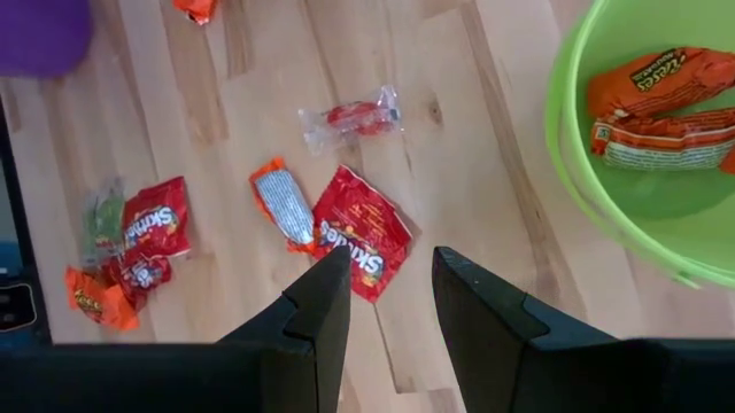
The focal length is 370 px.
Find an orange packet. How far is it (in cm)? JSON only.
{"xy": [674, 78], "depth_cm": 20.9}
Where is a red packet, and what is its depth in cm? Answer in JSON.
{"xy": [156, 210], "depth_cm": 33.3}
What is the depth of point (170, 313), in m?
0.347
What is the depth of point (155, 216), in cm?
33.2
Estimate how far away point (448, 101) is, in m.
0.269
